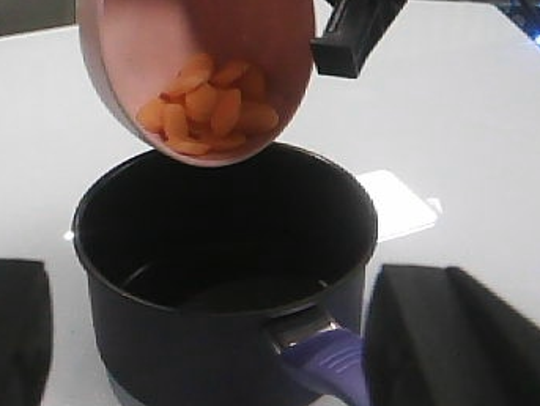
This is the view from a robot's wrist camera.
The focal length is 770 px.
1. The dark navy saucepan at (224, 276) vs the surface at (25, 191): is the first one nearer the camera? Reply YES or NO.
YES.
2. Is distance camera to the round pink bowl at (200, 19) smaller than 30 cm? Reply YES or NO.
NO.
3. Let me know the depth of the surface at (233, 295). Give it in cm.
50
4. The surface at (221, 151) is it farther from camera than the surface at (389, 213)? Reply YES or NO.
NO.
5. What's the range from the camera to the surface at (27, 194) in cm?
60
